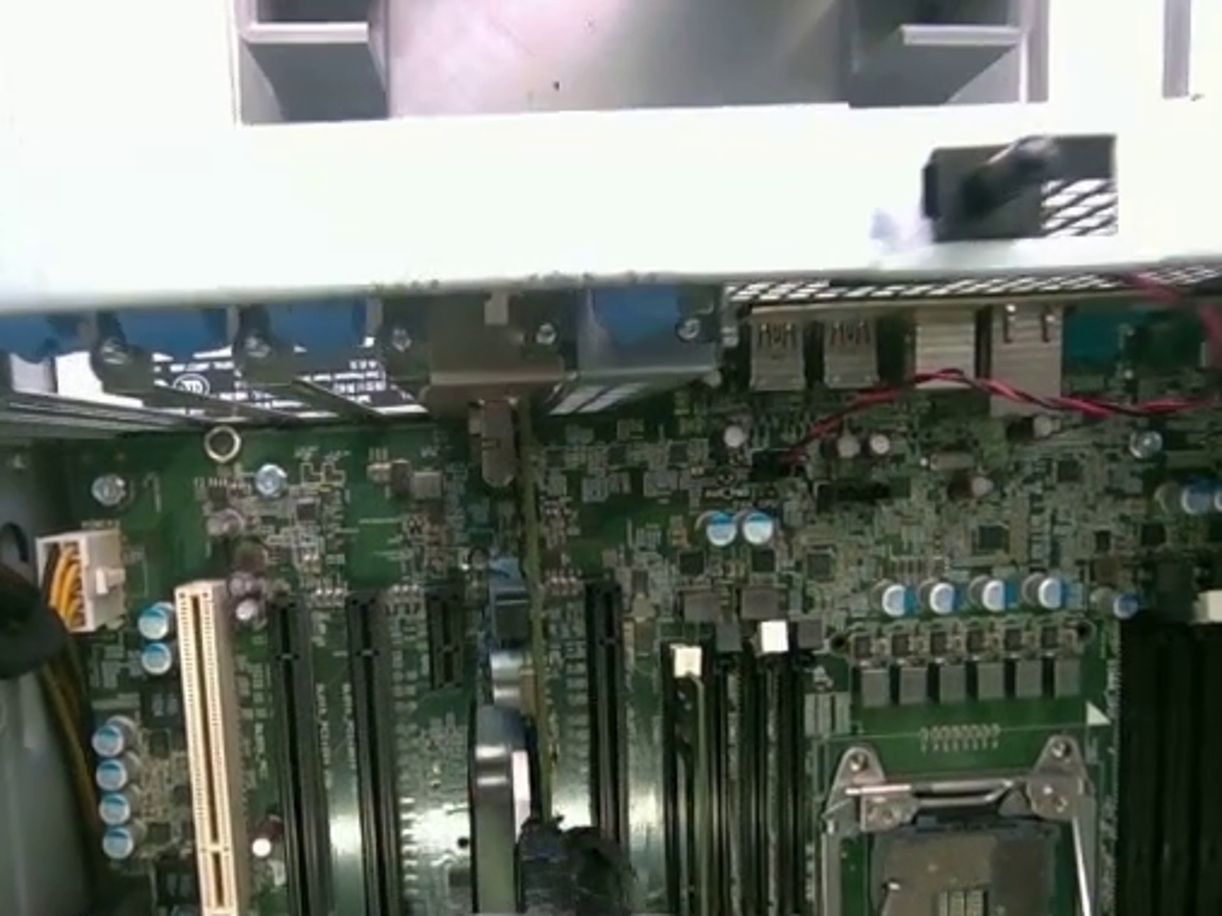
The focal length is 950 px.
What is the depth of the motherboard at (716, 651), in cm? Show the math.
Actual span ≈ 26.8 cm
Edges: (118, 625), (1123, 670)
Apparent span = √((1123 − 118)² + (670 − 625)²) = 1006 px
Depth = focal length × actual span / apparent span = 950 × 26.8 / 1006 = 25.3 cm
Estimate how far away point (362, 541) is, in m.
0.246
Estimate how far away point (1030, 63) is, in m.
0.256
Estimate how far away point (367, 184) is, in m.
0.093
